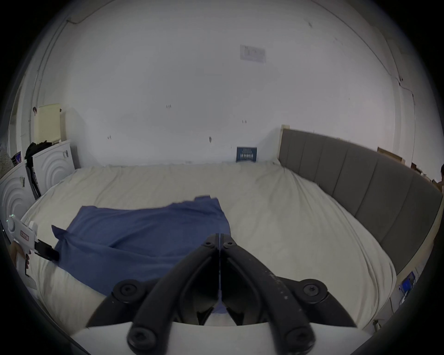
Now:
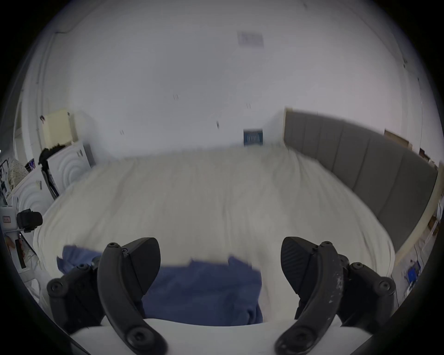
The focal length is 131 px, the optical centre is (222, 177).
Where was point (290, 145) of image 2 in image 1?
[286, 166]
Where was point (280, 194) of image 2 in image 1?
[278, 223]
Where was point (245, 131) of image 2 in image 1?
[238, 148]
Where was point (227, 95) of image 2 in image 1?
[223, 108]
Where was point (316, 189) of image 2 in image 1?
[317, 216]
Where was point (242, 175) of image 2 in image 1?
[234, 199]
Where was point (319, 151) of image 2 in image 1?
[318, 174]
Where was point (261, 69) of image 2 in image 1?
[260, 84]
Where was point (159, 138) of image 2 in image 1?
[147, 148]
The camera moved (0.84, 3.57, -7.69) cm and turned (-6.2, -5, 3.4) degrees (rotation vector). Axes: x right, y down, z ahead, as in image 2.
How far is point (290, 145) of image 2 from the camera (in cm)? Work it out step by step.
Same point in image 1: (286, 166)
Lens distortion: too large to triangulate
Depth by eye ≈ 91.2 cm
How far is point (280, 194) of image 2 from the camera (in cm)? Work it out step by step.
Same point in image 1: (278, 223)
Lens distortion: too large to triangulate
Depth by eye ≈ 47.6 cm
